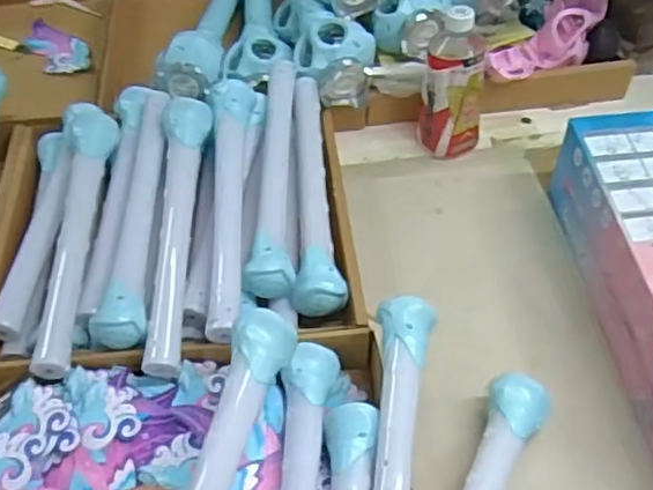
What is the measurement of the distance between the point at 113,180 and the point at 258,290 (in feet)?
0.708

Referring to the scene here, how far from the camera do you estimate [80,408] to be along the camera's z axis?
618mm

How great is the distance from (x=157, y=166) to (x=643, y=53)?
665mm

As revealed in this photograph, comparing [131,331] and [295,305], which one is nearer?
[131,331]

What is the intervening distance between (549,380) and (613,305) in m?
0.095

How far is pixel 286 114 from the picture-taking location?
2.695ft

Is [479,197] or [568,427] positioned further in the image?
[479,197]

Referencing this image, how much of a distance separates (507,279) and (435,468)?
0.238 metres

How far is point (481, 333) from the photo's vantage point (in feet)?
2.464

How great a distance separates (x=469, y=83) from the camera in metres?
0.826

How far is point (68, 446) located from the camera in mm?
596

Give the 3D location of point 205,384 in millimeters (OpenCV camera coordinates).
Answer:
(-111, 127, 652)

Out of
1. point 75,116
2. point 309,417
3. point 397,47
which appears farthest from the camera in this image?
point 397,47

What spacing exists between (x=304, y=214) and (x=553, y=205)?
286 mm

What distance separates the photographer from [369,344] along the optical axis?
67.7 cm

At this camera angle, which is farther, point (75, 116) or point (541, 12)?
point (541, 12)

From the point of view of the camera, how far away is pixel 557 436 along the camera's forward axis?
66.8cm

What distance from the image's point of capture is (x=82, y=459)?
1.942ft

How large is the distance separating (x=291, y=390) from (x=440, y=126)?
1.284 ft

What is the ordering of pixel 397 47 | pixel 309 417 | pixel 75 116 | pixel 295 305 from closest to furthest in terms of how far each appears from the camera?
1. pixel 309 417
2. pixel 295 305
3. pixel 75 116
4. pixel 397 47

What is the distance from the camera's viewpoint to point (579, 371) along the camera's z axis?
70.8cm

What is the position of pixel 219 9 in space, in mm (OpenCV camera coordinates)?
(-155, -339, 1032)

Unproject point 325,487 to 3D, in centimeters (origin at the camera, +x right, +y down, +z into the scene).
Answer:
(-0.1, 19.8, 58.9)
